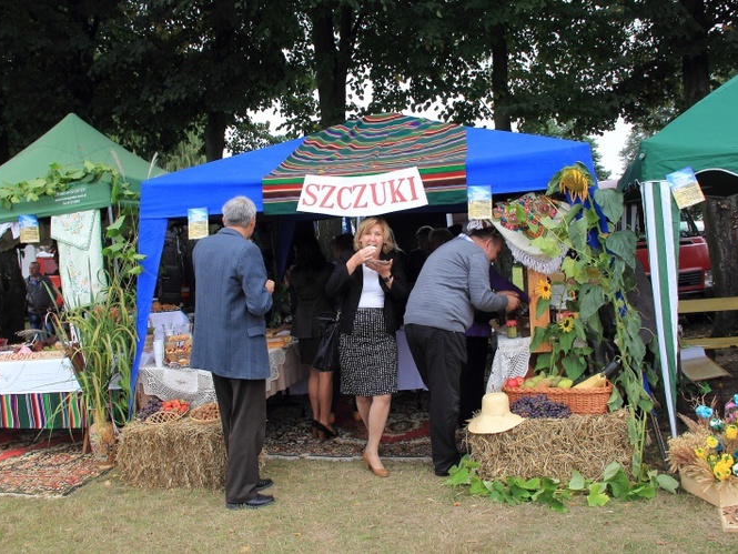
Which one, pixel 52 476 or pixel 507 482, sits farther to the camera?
pixel 52 476

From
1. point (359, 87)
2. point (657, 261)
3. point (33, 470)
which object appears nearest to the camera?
point (657, 261)

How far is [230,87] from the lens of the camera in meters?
10.3

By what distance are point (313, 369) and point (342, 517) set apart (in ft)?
5.90

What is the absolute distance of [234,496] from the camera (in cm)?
417

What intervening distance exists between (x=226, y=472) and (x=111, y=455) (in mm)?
1356

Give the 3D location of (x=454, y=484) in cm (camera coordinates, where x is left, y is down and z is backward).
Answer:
(-52, 126, -429)

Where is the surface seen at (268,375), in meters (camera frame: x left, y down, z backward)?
(0.60, 0.58, -4.16)

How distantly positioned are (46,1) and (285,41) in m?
4.01

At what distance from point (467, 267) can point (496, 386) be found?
0.94m

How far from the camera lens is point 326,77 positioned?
9.72 metres

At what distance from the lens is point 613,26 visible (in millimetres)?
9949

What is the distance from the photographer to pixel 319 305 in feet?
18.8

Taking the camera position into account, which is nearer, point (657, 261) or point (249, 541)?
point (249, 541)

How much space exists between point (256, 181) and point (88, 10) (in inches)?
302

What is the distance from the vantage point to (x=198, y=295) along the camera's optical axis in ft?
13.9

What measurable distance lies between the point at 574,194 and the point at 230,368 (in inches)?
95.8

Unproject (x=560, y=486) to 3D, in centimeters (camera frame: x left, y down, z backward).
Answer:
(-112, 123, -412)

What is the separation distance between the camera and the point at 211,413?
485cm

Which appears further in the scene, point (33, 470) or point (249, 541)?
point (33, 470)

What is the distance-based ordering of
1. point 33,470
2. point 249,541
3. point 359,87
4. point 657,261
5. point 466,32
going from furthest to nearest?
point 359,87 > point 466,32 > point 33,470 > point 657,261 > point 249,541

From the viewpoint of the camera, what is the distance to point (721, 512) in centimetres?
373

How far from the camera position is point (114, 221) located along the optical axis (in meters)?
6.06
